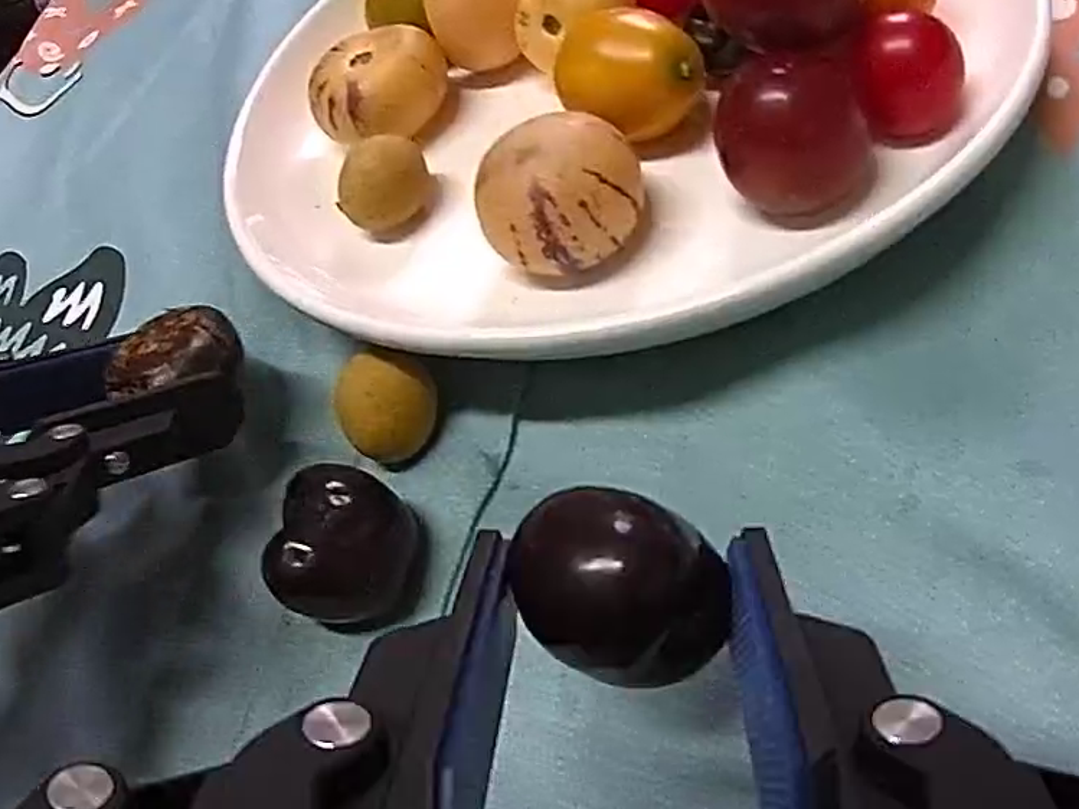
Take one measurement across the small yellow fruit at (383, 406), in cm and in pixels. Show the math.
Physical size ≈ 2.8 cm
Endpoints: (332, 386), (438, 428)
Apparent size = sqrt((438 - 332)^2 + (428 - 386)^2) = 114 px
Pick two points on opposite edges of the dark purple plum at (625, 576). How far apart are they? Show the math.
Physical size ≈ 2.5 cm
Endpoints: (577, 669), (663, 505)
Apparent size = sqrt((663 - 577)^2 + (669 - 505)^2) = 185 px
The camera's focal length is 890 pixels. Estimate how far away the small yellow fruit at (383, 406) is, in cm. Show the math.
Depth = focal length * physical size / apparent size = 890 * 2.8 / 114 = 21.9 cm
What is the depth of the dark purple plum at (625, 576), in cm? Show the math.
Depth = focal length * physical size / apparent size = 890 * 2.5 / 185 = 12.0 cm
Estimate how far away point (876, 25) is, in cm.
20.8
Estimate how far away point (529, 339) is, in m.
0.177
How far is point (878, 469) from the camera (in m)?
0.174
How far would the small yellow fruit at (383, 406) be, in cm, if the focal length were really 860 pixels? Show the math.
Depth = focal length * physical size / apparent size = 860 * 2.8 / 114 = 21.1 cm
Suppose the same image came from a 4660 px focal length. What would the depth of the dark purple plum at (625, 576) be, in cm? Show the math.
Depth = focal length * physical size / apparent size = 4660 * 2.5 / 185 = 63.0 cm
